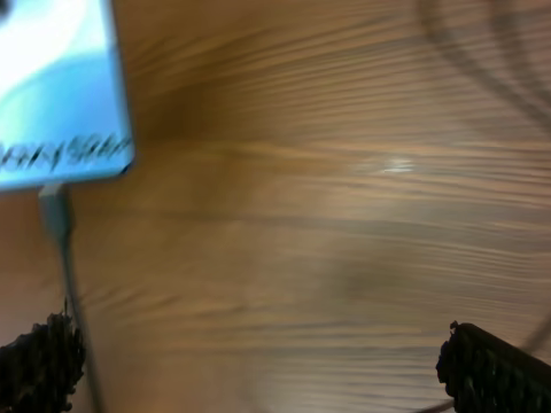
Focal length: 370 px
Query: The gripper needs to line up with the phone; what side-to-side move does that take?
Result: left: 10.7 cm
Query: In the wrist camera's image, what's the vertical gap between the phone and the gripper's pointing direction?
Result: up: 5.6 cm
